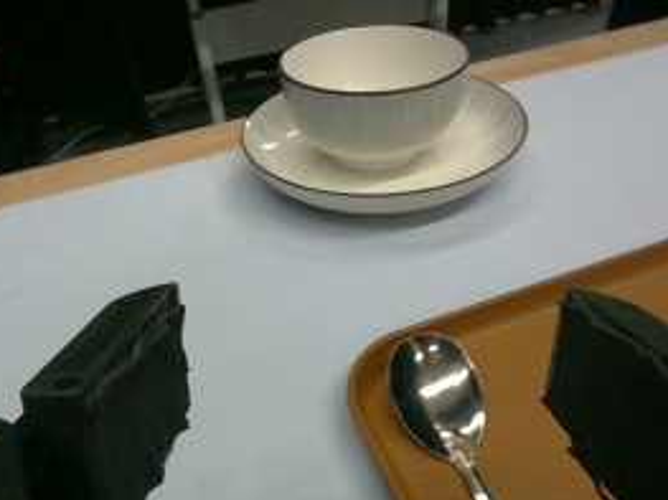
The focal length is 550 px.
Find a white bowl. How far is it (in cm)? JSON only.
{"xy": [374, 77], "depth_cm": 37.3}
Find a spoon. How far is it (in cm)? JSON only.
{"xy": [435, 387], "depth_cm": 21.2}
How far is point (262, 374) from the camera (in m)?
0.251
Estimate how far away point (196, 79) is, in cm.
198.7
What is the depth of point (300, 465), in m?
0.215
